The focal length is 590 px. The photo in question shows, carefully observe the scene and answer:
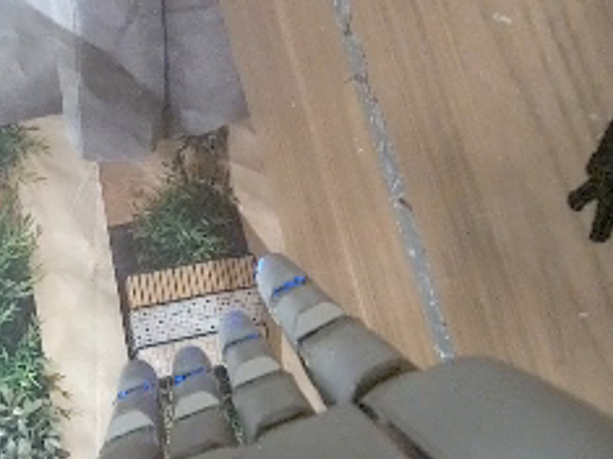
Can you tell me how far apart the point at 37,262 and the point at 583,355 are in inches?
16.85

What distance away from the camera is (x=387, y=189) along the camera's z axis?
0.988 ft

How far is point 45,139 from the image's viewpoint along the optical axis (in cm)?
50.4

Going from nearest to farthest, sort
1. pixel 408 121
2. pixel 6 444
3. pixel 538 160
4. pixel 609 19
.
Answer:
pixel 609 19
pixel 538 160
pixel 408 121
pixel 6 444

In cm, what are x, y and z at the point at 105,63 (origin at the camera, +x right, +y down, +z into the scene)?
(-19.8, -14.9, 56.6)

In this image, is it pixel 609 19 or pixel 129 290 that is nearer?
pixel 609 19

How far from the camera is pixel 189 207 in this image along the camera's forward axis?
522 mm

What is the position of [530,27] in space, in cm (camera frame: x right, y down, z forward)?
(5.8, -4.9, 18.5)

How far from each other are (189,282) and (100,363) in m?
0.102

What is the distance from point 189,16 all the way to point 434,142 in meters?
0.406

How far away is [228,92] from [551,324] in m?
0.419

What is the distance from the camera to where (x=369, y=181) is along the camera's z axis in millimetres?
324

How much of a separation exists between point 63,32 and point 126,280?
24.9 cm

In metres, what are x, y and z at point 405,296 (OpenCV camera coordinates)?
(0.047, 0.032, 0.309)

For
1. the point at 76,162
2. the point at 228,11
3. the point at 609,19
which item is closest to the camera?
the point at 609,19

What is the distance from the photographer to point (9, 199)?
0.486 m

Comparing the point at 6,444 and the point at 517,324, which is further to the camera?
the point at 6,444

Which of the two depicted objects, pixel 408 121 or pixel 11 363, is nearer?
pixel 408 121

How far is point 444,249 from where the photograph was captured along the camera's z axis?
0.260 m

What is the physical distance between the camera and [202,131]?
0.549 m

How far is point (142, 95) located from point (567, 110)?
44.7 cm

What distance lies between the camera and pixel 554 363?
20.6 cm

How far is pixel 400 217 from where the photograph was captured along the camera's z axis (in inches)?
11.61
